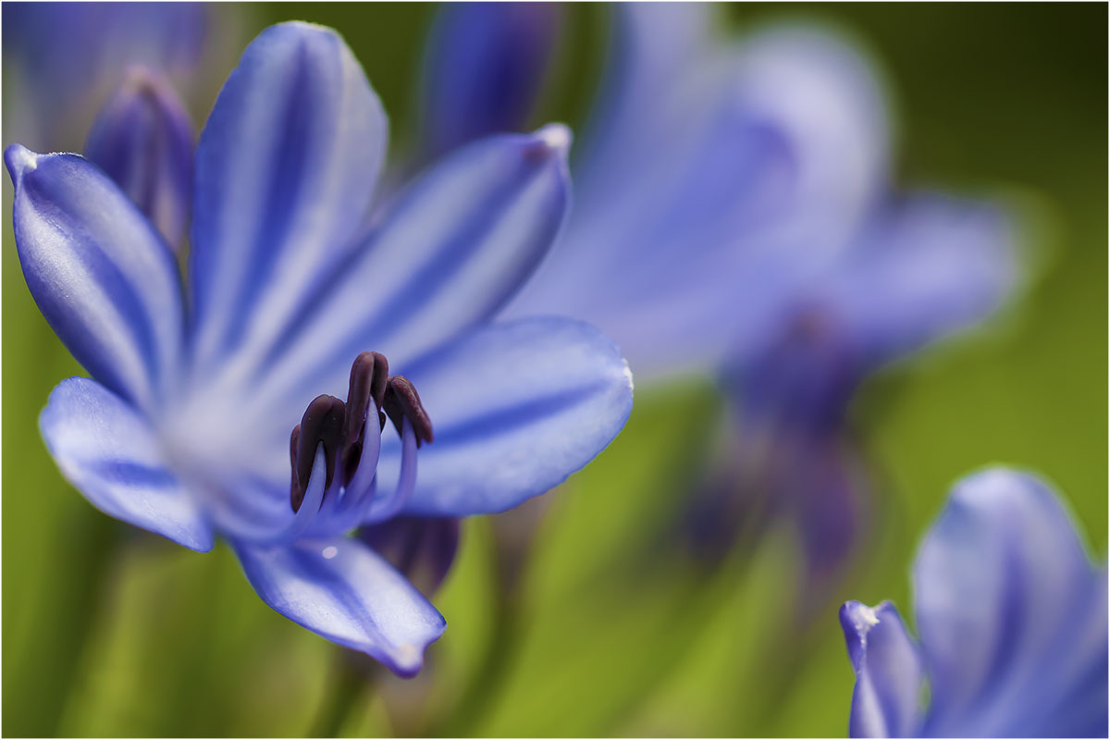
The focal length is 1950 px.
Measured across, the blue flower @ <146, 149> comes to 0.7 centimeters.
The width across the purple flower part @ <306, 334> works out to 3.9 centimeters.
